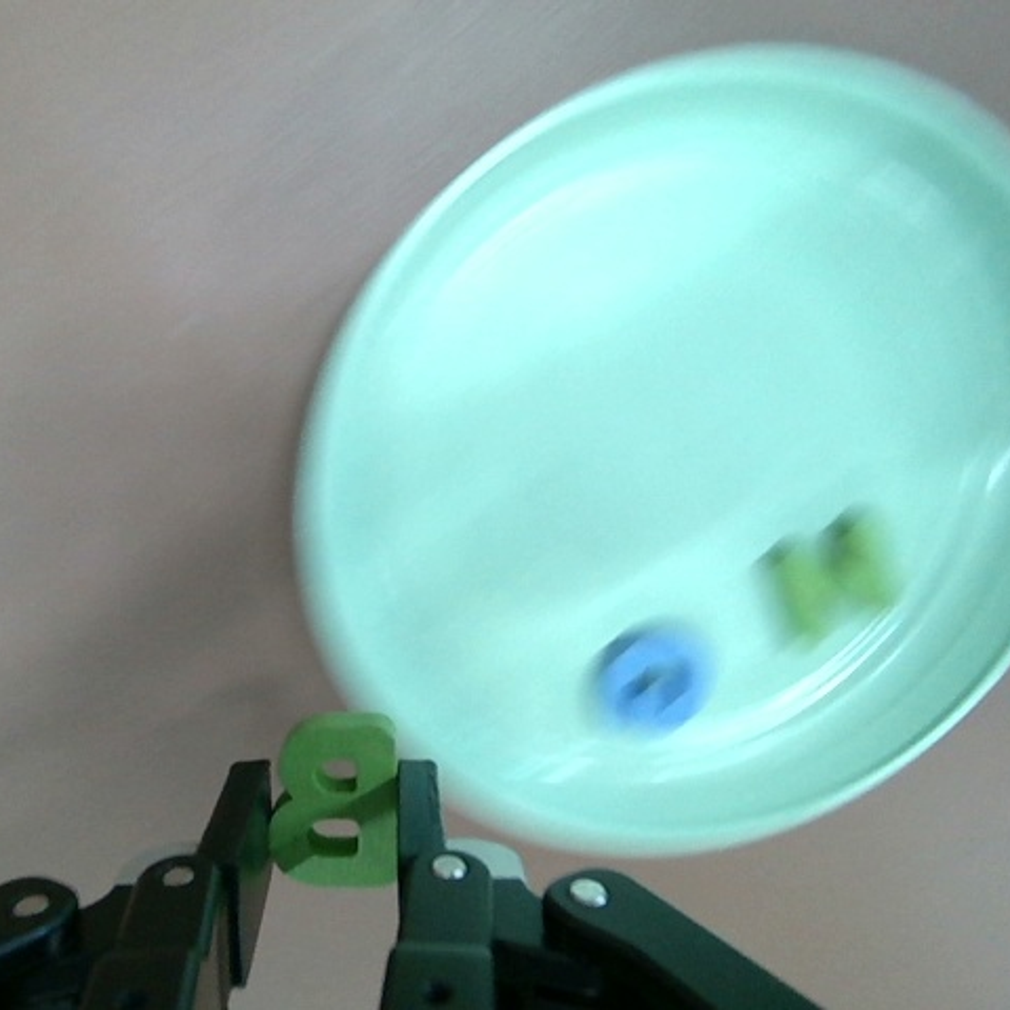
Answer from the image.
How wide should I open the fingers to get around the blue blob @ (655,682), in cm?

approximately 3 centimetres

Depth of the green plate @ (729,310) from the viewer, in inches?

approximately 8 inches

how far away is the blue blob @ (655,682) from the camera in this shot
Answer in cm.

approximately 23 centimetres

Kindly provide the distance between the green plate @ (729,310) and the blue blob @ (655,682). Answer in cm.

approximately 10 centimetres

